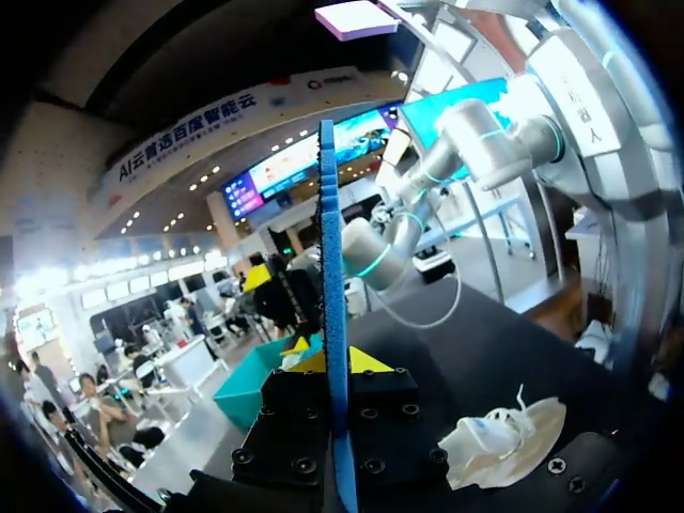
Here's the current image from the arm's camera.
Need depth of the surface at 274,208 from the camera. 6.38 meters
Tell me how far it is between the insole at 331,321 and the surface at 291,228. 6.49 meters
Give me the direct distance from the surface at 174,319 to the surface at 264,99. 5.65 meters
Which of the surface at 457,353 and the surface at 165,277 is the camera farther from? the surface at 165,277
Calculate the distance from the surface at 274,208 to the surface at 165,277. 4.00 meters
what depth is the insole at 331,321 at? 0.08 meters
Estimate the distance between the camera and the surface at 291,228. 6.34 meters
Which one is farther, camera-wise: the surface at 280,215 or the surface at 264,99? the surface at 280,215
